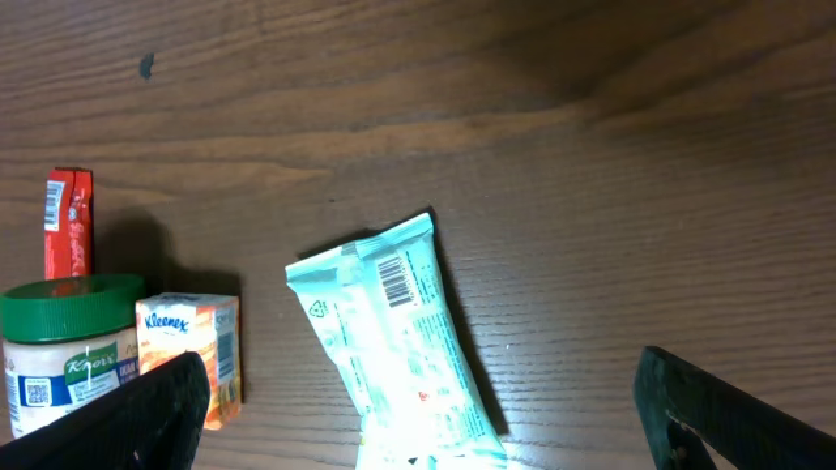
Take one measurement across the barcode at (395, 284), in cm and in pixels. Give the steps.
Actual size ≈ 2.4 cm
Edges: (388, 260), (401, 304)
Size in the image = √((401 - 388)² + (304 - 260)²) = 46 px
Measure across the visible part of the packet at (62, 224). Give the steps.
Actual size ≈ 2.9 cm
Edges: (45, 224), (92, 224)
Size in the image = 92 - 45 = 47 px
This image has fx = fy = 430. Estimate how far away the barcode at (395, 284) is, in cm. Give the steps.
Depth = focal length × actual size / size in the image = 430 × 2.4 / 46 = 22.4 cm
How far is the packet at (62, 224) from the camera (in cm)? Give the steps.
Depth = focal length × actual size / size in the image = 430 × 2.9 / 47 = 26.5 cm
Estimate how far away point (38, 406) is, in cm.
21.7
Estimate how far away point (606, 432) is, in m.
0.213
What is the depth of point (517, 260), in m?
0.215
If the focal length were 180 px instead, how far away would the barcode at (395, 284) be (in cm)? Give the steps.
Depth = focal length × actual size / size in the image = 180 × 2.4 / 46 = 9.4 cm
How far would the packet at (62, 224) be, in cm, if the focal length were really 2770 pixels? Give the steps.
Depth = focal length × actual size / size in the image = 2770 × 2.9 / 47 = 170.9 cm
